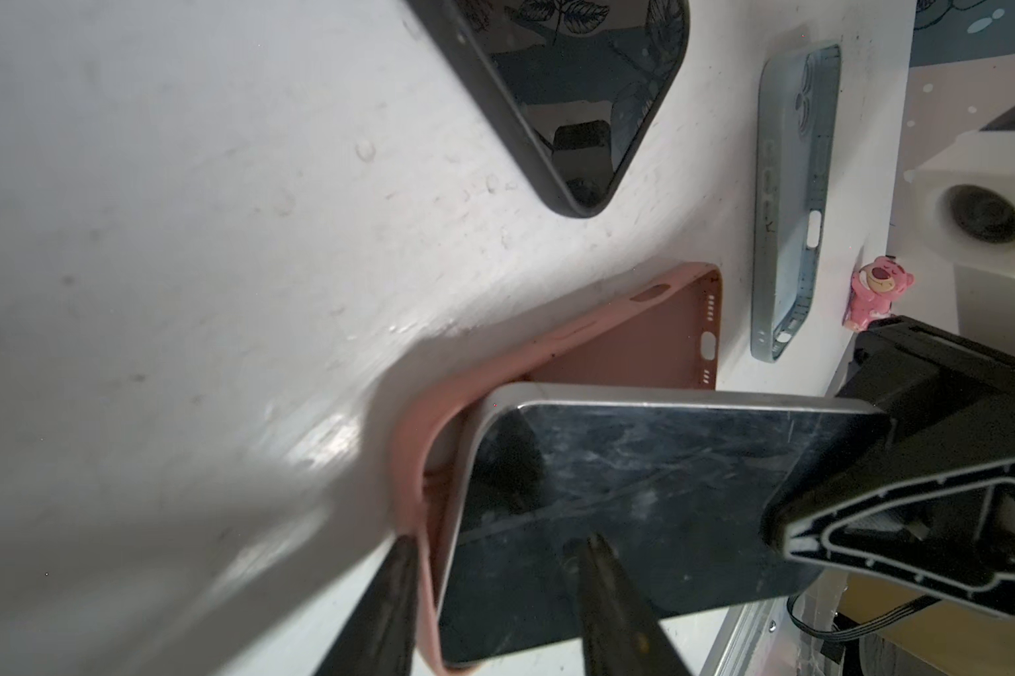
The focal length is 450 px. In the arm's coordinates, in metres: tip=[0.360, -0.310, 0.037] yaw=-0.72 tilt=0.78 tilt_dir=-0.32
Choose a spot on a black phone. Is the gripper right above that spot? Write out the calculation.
Black phone: pixel (554, 50)
Going straight down, the gripper lands at: (480, 545)
Error right in the picture ~ 0.023 m
Error up in the picture ~ 0.099 m
Picture right, in the arm's axes = (cos(yaw), sin(yaw)) = (cos(-0.72), sin(-0.72)) = (0.752, -0.659)
Picture up, in the arm's axes = (-sin(yaw), cos(yaw)) = (0.659, 0.752)
Move = error right * picture right + error up * picture up = 0.023 * (0.752, -0.659) + 0.099 * (0.659, 0.752) = (0.083, 0.059) m
Goal = tip + move = (0.360, -0.310) + (0.083, 0.059) = (0.443, -0.251) m
Distance to move = sqrt(0.083**2 + 0.059**2) = 0.102 m
Lined up (within 0.02 m)? 0.102 >= 0.02, so no
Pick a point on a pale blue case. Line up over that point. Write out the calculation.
Pale blue case: pixel (795, 188)
Going straight down, the gripper lands at: (480, 545)
Error right in the picture ~ 0.240 m
Error up in the picture ~ 0.079 m
Picture right, in the arm's axes = (cos(yaw), sin(yaw)) = (cos(-0.72), sin(-0.72)) = (0.752, -0.659)
Picture up, in the arm's axes = (-sin(yaw), cos(yaw)) = (0.659, 0.752)
Move = error right * picture right + error up * picture up = 0.240 * (0.752, -0.659) + 0.079 * (0.659, 0.752) = (0.233, -0.099) m
Goal = tip + move = (0.360, -0.310) + (0.233, -0.099) = (0.593, -0.409) m
Distance to move = sqrt(0.233**2 + (-0.099)**2) = 0.253 m
Lined up already (within 0.02 m)? 0.253 >= 0.02, so no
